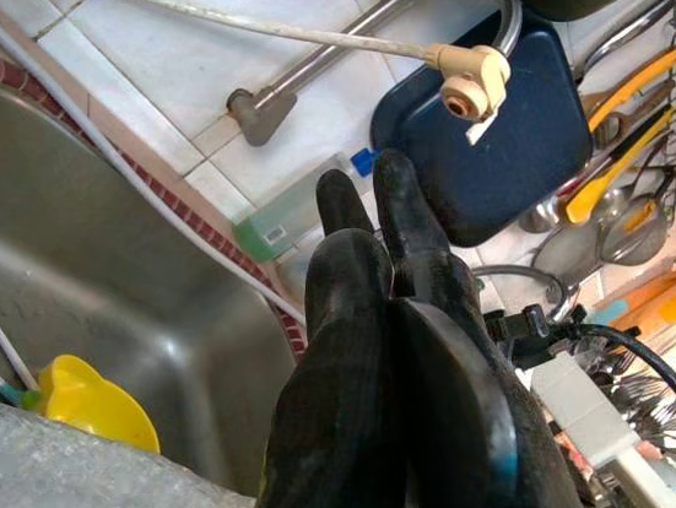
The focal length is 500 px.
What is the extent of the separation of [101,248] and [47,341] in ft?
0.32

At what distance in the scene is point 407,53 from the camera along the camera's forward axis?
42.8cm

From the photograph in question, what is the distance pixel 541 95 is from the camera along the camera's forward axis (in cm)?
61.5

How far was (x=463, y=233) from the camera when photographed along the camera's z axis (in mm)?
685

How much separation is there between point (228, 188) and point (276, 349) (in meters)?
0.20

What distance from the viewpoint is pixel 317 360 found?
0.217 ft

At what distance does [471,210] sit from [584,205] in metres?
0.29

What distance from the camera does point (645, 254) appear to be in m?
1.13

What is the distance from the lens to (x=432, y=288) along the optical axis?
0.09m

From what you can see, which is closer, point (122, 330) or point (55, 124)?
point (55, 124)

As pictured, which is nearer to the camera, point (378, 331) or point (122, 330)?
point (378, 331)

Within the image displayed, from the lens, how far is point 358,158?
60.2 cm

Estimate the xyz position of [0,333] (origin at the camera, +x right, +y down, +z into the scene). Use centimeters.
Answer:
(-27.5, 6.5, 40.7)

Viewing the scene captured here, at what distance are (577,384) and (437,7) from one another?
68.7cm

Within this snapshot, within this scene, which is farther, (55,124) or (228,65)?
(228,65)

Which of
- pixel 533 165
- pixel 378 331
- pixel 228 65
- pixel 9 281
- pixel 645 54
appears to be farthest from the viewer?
pixel 645 54

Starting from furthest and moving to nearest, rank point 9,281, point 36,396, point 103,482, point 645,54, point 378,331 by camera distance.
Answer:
point 645,54, point 9,281, point 36,396, point 103,482, point 378,331

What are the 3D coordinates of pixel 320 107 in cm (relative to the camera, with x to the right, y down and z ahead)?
(-2.1, -17.3, 58.4)

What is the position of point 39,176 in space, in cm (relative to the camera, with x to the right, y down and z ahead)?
(-25.1, -6.6, 42.0)

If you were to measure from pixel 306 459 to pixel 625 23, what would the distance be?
2.671 feet

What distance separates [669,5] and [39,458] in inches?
34.50

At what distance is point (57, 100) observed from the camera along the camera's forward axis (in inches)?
15.67

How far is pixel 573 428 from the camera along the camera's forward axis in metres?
0.84
